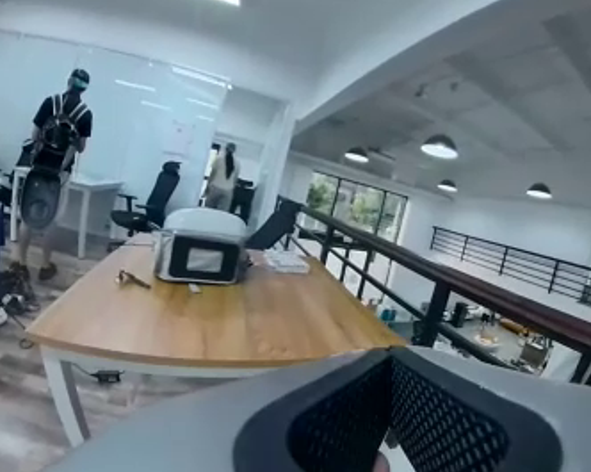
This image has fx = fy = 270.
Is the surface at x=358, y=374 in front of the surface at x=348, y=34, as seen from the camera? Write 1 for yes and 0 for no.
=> 1
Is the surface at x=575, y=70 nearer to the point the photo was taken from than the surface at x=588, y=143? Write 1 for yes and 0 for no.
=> 1
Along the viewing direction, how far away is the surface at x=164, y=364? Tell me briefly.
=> Roughly 0.62 m from the viewpoint.
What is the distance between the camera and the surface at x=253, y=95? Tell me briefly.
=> The camera is 3.94 m from the surface at x=253, y=95.
